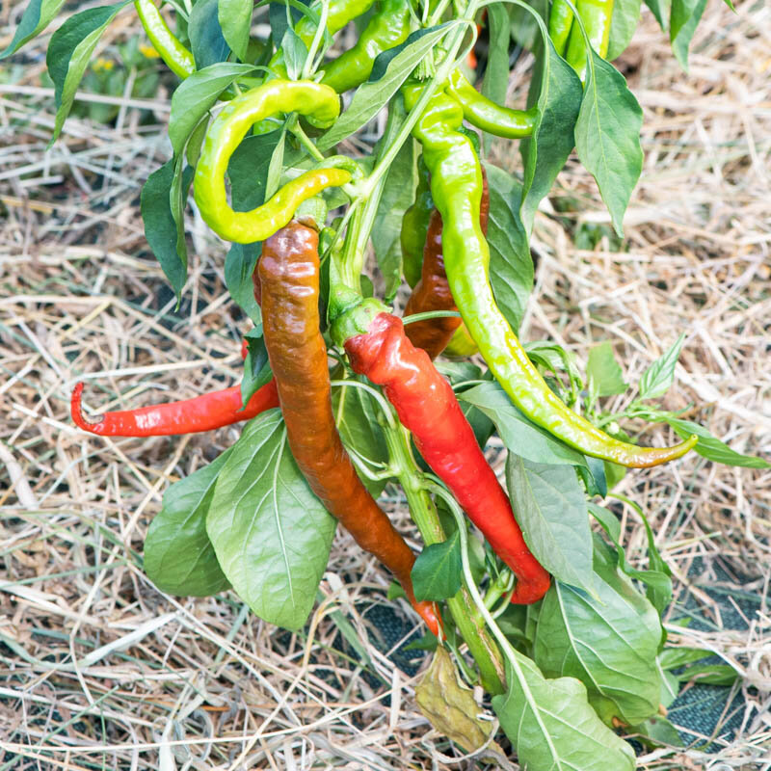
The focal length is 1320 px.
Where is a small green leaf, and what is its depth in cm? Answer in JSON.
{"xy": [270, 525], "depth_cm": 61.9}
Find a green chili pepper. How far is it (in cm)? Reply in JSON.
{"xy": [479, 292], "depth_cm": 57.8}
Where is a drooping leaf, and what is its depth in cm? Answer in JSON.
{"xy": [548, 125], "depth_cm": 58.9}
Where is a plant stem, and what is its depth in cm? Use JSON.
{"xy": [437, 535], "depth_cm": 63.3}
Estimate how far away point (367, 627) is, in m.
0.75
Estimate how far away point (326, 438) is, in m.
0.59
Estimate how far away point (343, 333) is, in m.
0.56
